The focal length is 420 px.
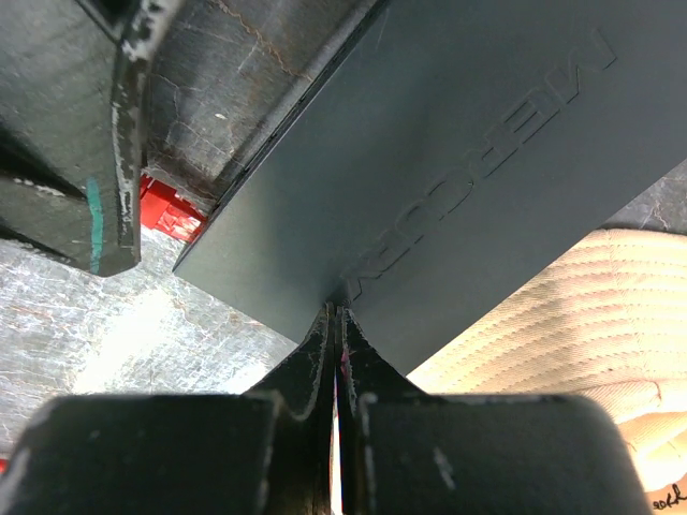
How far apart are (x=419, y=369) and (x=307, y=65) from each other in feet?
0.413

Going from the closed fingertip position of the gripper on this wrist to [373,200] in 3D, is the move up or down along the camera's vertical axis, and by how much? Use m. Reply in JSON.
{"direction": "up", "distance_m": 0.039}

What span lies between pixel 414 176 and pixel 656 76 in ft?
0.226

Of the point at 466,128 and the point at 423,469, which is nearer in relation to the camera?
the point at 423,469

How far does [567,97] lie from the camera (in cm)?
11.4

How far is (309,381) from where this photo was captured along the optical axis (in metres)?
0.085

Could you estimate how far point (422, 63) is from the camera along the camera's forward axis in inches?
4.27

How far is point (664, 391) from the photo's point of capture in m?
0.147

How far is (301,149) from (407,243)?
0.045 metres

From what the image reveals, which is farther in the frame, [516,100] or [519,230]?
[519,230]

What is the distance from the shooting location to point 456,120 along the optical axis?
116mm

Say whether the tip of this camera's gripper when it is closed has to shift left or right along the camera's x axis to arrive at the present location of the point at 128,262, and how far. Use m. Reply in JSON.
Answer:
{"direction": "left", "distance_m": 0.056}

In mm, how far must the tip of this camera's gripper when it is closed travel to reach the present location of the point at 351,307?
6

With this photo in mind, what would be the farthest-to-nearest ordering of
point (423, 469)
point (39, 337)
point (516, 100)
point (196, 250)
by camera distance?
point (39, 337)
point (196, 250)
point (516, 100)
point (423, 469)

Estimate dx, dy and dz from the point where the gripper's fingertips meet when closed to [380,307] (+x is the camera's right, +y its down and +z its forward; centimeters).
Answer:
(1.6, -0.3, 0.1)

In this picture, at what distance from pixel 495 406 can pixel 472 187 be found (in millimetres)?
103

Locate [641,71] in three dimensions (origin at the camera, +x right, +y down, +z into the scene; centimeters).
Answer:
(8.0, -5.0, 11.1)

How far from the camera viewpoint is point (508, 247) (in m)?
0.138

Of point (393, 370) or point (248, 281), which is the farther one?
point (248, 281)

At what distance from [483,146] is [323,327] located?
0.070m

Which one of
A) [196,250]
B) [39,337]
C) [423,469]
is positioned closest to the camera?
[423,469]

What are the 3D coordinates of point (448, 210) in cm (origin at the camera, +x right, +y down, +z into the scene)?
(3.3, -1.5, 13.1)

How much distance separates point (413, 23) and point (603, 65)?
0.172 ft

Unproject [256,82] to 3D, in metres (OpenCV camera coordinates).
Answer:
(-0.027, -0.056, 0.131)

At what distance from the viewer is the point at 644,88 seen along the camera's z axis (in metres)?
0.113

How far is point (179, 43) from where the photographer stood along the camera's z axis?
0.124 m

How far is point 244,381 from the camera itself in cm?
20.4
